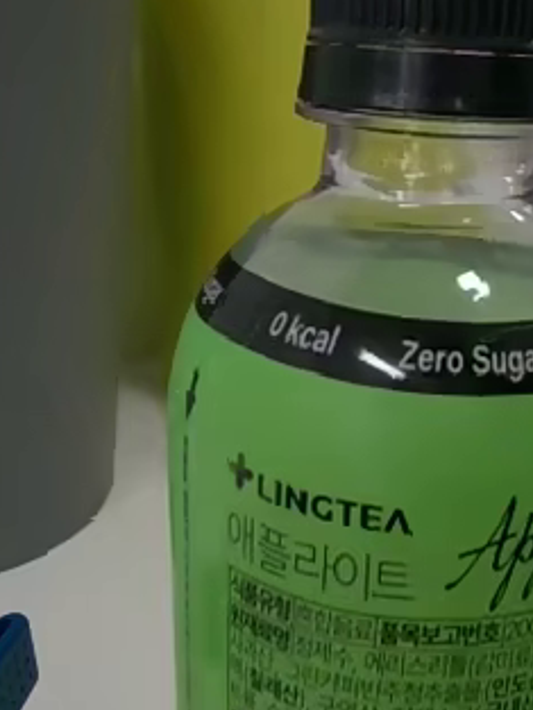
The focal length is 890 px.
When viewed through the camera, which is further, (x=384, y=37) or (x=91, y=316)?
(x=91, y=316)

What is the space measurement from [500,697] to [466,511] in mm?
25

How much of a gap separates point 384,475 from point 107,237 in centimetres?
26.4

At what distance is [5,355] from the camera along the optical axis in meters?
0.310

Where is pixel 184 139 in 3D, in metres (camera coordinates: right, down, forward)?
(-0.036, -0.097, 0.411)

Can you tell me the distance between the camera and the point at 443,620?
0.302 feet

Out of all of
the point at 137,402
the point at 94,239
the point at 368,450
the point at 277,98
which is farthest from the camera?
the point at 137,402

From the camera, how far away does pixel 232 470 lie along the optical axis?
9.6 centimetres

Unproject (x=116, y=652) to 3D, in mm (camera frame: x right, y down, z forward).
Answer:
(-48, 96, 291)

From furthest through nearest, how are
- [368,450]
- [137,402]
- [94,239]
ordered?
[137,402]
[94,239]
[368,450]

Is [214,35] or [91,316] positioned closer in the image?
[91,316]

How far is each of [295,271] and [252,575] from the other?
3.4 centimetres

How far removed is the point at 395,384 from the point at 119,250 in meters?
0.279

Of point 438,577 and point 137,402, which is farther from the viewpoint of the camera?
point 137,402

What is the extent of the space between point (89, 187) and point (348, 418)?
0.809 ft

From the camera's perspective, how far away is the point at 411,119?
0.090 m

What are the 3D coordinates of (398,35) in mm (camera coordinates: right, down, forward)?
(13, -32, 88)

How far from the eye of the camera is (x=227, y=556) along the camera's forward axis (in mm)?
100

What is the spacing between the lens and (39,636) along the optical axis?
30.1 centimetres

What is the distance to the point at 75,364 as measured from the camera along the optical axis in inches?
13.27

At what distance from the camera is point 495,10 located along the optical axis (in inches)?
3.38

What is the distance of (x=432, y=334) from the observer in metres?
0.087
